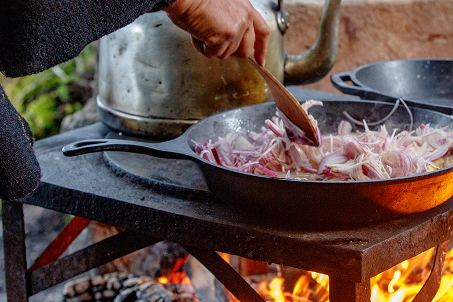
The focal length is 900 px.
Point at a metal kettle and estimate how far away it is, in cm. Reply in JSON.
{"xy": [193, 79], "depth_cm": 115.8}
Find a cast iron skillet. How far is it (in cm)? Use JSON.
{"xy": [315, 193], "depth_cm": 90.7}
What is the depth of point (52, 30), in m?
0.835
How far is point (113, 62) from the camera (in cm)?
118.2
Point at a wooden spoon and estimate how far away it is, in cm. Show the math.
Location: (288, 104)
Edges: (251, 57), (319, 144)
Size in the image = sqrt((319 - 251)^2 + (144 - 57)^2) = 110 px
True size: about 12.7 cm
Distance = focal length * true size / size in the image = 900 * 12.7 / 110 = 103.9 cm
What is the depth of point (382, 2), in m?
1.672
